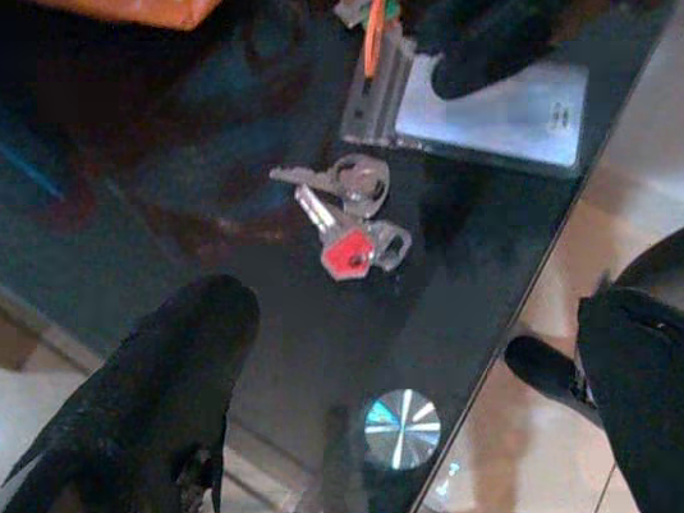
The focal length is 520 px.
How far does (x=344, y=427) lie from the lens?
203mm

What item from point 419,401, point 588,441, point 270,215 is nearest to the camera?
point 419,401

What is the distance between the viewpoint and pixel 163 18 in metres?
0.26

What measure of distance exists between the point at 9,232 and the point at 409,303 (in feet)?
0.61

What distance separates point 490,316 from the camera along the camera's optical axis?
212 millimetres

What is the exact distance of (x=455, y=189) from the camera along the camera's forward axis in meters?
0.23

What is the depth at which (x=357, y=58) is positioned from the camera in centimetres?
25.4

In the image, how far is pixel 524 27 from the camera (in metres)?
0.16

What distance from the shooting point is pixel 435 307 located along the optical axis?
215mm

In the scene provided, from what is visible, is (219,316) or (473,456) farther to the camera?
(473,456)

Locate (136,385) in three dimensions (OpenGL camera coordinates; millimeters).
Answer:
(-26, -16, -66)

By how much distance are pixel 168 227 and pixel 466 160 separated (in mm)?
137

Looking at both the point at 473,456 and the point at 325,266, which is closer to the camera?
the point at 325,266

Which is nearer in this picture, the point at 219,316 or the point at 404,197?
the point at 219,316

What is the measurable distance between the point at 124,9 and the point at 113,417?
0.789ft

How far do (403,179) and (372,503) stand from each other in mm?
134

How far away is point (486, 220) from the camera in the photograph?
0.22 metres

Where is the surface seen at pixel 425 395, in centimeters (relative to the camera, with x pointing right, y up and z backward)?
(3.3, -5.5, -20.4)

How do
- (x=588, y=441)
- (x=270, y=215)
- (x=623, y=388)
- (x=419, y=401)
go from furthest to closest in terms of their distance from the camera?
1. (x=588, y=441)
2. (x=270, y=215)
3. (x=419, y=401)
4. (x=623, y=388)

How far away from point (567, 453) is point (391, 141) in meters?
0.60

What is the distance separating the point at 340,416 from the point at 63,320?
0.13 m

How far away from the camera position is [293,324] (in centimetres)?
21.8

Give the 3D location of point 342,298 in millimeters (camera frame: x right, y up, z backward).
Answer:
(0, -18, -220)
